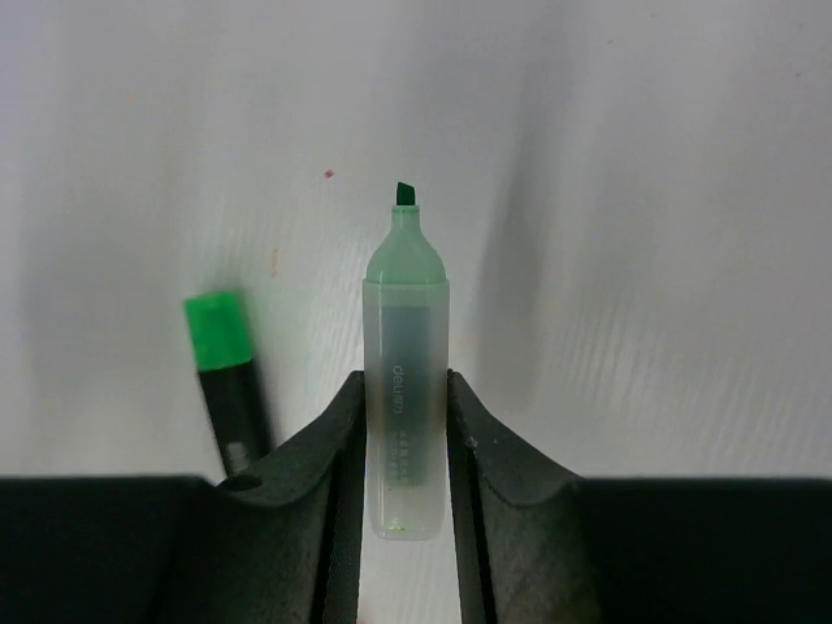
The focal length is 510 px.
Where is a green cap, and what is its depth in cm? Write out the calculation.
Pixel: (215, 312)
Endpoints: (210, 294), (226, 367)
Apparent size = sqrt((226 - 210)**2 + (367 - 294)**2) = 75 px
Physical size ~ 3.2 cm
Distance = focal length * physical size / apparent size = 510 * 3.2 / 75 = 21.8 cm
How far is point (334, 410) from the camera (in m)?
0.11
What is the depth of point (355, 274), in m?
0.22
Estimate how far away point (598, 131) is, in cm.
18.9
